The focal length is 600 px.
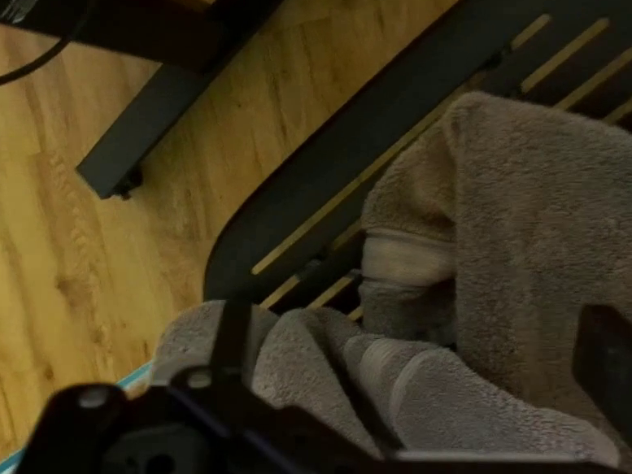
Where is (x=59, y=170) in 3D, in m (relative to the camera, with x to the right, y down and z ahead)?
(-0.474, -0.123, 1.102)

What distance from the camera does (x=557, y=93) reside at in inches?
15.00

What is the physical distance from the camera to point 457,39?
391mm

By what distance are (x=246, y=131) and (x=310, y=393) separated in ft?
2.328

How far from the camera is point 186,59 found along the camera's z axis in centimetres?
82.9

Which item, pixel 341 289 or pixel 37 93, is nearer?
pixel 341 289

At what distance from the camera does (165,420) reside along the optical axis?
0.362ft

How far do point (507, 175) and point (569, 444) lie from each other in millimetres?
150

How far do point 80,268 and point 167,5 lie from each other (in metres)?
0.605

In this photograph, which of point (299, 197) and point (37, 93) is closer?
point (299, 197)

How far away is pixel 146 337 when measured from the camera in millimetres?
1119

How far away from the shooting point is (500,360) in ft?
1.116

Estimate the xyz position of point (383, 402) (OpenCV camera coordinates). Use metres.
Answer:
(0.041, 0.100, 0.361)

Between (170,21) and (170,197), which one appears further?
(170,197)

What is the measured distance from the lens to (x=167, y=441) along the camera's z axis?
11.1 centimetres

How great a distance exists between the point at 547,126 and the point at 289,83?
2.168 feet

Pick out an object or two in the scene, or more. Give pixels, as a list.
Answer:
- paler flat-woven band (409,256)

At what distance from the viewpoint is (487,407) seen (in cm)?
32.3
